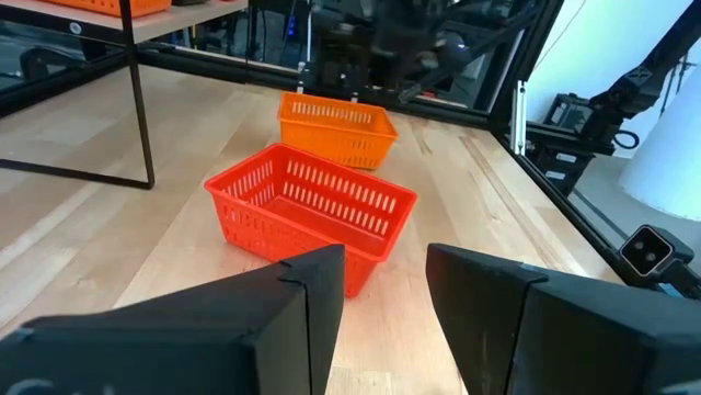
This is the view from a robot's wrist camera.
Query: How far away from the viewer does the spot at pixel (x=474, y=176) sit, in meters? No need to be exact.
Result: Roughly 0.54 meters from the viewpoint.
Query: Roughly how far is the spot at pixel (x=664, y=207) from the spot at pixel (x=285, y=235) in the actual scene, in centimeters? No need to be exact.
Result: Around 290 centimeters, point to point.
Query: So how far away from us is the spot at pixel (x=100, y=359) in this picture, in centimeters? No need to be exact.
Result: Somewhere near 4 centimeters.
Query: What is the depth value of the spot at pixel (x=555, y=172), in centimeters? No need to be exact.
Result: The spot at pixel (x=555, y=172) sits about 77 centimeters away.
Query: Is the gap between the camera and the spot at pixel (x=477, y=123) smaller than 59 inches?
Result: yep
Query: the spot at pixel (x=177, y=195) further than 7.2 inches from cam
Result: yep
